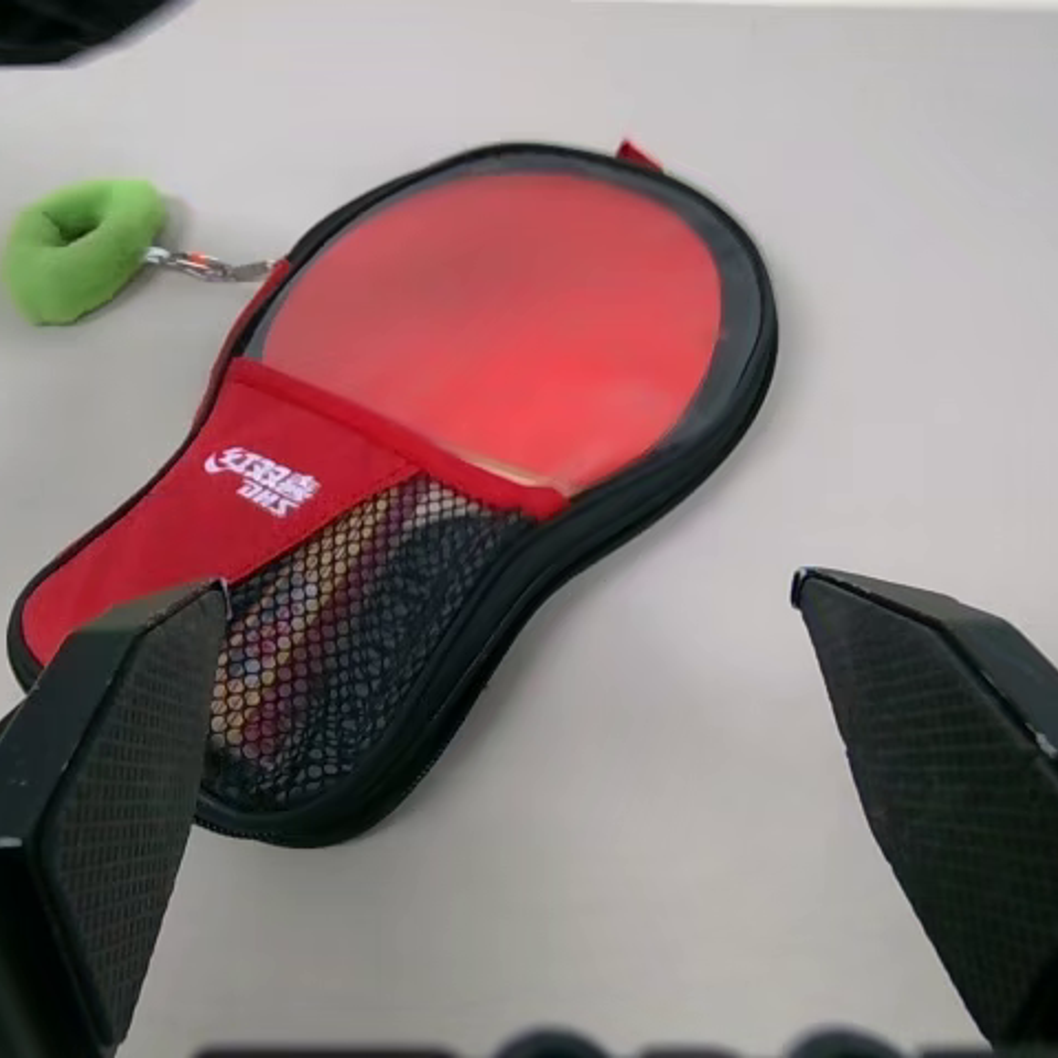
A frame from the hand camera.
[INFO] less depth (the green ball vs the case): The case
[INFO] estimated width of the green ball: 2.8 inches
